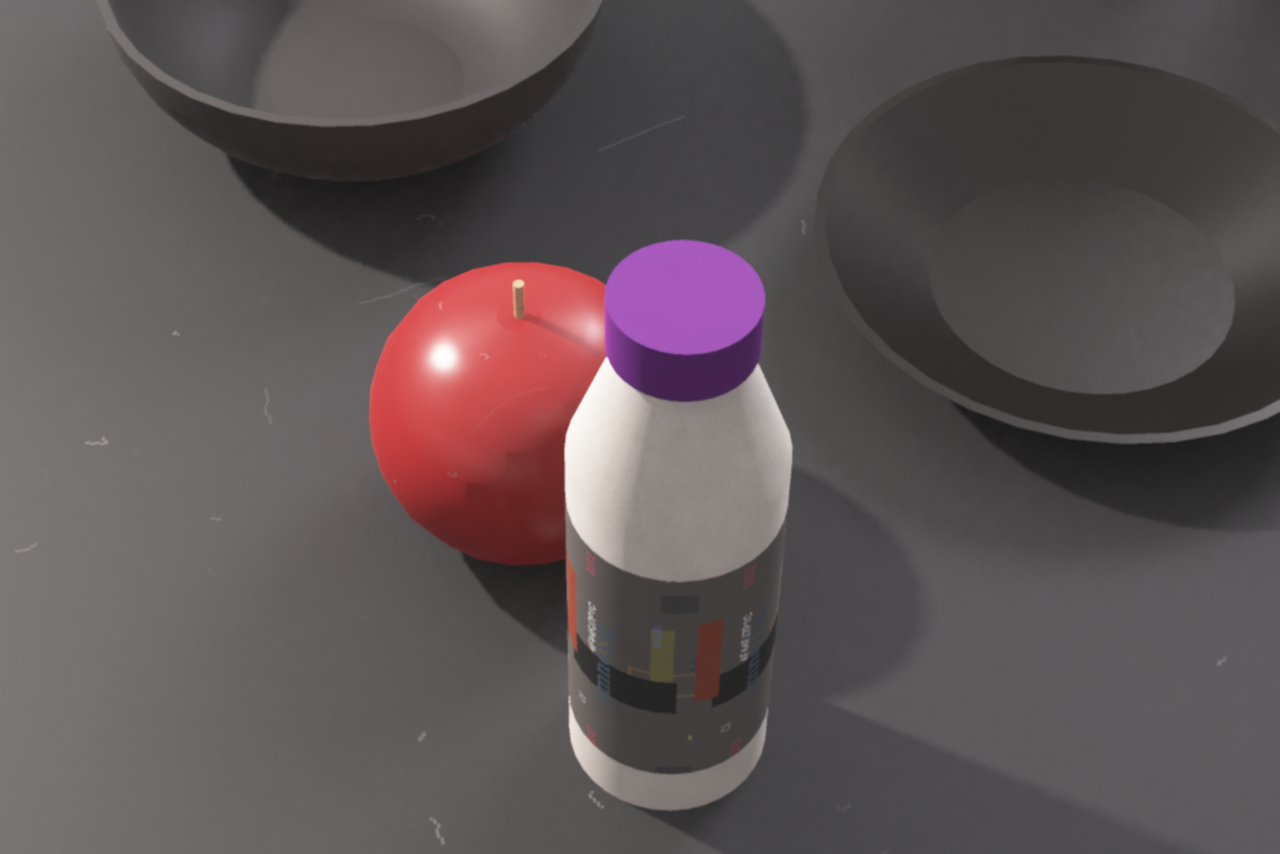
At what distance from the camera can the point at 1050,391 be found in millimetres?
601

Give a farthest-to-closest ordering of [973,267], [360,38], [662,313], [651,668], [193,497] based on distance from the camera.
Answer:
[360,38], [973,267], [193,497], [651,668], [662,313]

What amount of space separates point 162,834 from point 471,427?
115 mm

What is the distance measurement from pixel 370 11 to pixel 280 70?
0.037 meters

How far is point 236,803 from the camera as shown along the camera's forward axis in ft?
1.712

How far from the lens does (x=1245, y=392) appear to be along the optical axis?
1.931 ft

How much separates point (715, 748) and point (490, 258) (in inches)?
7.33

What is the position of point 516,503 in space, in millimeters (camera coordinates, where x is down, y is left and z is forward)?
(17, 28, 526)

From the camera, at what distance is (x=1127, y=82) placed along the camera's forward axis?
66.2cm

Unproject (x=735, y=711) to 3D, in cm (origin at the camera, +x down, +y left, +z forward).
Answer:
(6.2, -2.1, 50.1)

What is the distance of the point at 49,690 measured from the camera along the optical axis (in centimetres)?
54.1

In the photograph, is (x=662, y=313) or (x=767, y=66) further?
(x=767, y=66)

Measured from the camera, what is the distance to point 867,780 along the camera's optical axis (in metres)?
0.528

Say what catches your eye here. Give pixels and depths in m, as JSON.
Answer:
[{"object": "bottle", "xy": [675, 532], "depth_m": 0.447}]

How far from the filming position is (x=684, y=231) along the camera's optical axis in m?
0.647

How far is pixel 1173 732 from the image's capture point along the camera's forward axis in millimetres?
538

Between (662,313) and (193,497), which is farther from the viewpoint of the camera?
(193,497)

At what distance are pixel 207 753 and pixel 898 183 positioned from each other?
9.86 inches
